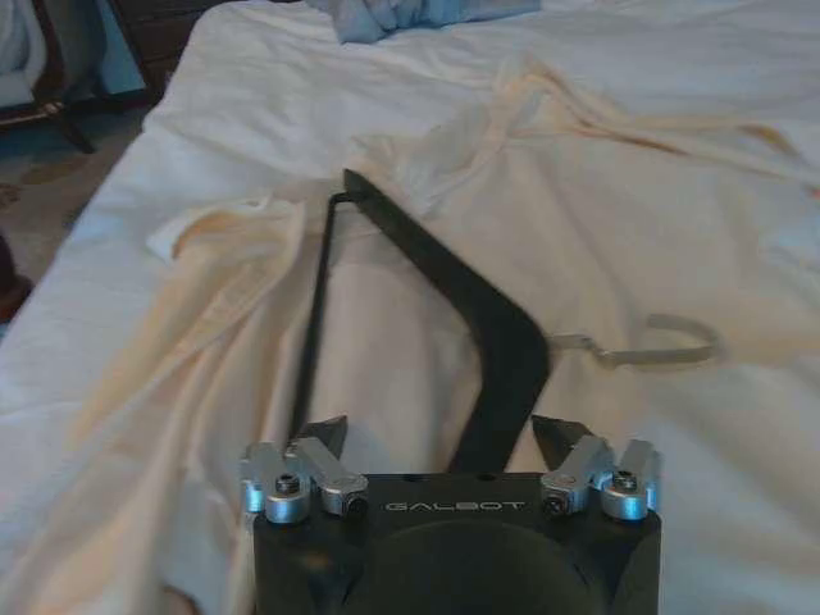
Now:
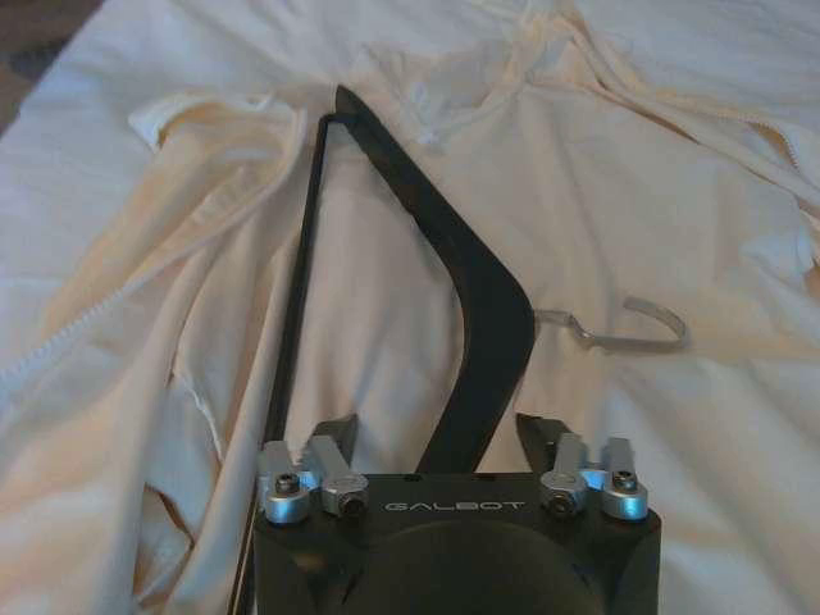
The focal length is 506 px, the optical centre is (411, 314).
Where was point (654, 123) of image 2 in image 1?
[641, 147]
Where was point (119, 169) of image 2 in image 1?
[140, 287]
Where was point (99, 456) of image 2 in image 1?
[118, 561]
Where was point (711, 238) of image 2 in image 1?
[725, 242]
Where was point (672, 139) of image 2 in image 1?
[662, 157]
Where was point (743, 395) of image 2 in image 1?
[798, 396]
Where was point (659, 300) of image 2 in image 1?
[682, 313]
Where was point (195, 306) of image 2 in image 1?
[208, 399]
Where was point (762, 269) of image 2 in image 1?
[787, 262]
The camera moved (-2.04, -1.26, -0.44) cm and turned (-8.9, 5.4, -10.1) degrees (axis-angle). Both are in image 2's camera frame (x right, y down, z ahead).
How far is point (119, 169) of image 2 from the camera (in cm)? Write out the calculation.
Same point in image 1: (140, 287)
Lens distortion: small
Corrected for the turn = (140, 287) rotated by (8.9, -5.4, 10.1) degrees = (83, 147)
Parallax in x = 83 − 119 = -36 px
Pixels from centre = 83 − 411 = -328 px
Depth = (focal length × move right − pixels from centre × move ahead) ÷ parallax = (506 × (-2.04) − (-328) × (-0.44)) ÷ (-36) = (-1032.24 − 144.32) ÷ (-36) = -1176.56 ÷ (-36) = 32.7 cm
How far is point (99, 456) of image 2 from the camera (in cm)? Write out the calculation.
Same point in image 1: (118, 561)
Lens distortion: small
Corrected for the turn = (118, 561) rotated by (8.9, -5.4, 10.1) degrees = (36, 424)
Parallax in x = 36 − 99 = -63 px
Pixels from centre = 36 − 411 = -375 px
Depth = (focal length × move right − pixels from centre × move ahead) ÷ parallax = (506 × (-2.04) − (-375) × (-0.44)) ÷ (-63) = (-1032.24 − 165) ÷ (-63) = -1197.24 ÷ (-63) = 19.0 cm
